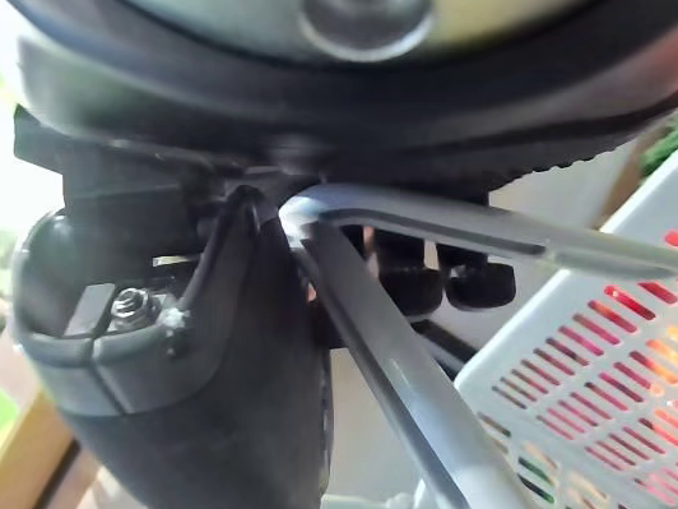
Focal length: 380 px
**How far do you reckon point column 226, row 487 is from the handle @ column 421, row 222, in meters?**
Somewhere around 0.062 m.

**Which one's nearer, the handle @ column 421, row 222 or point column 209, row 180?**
Point column 209, row 180 is closer to the camera.

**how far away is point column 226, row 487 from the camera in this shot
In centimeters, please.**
6.6 cm, roughly.

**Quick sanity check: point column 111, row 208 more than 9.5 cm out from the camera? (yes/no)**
no

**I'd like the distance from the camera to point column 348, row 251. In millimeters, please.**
86 mm.

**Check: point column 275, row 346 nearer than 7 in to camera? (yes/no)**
yes

